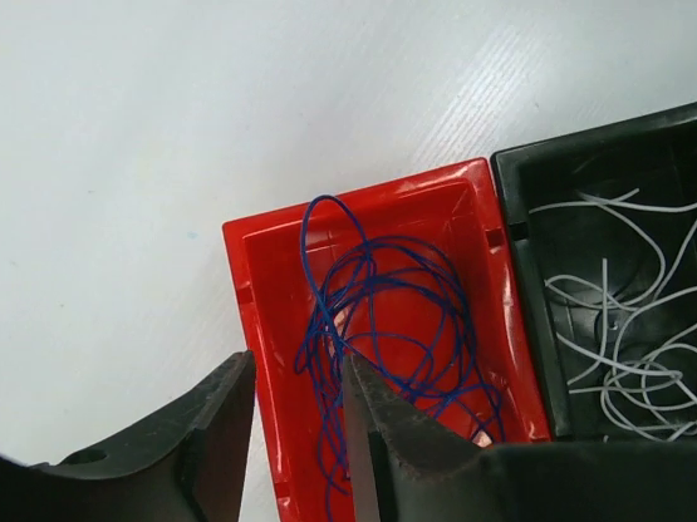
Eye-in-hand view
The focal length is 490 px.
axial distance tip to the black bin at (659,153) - 115mm
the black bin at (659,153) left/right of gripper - right
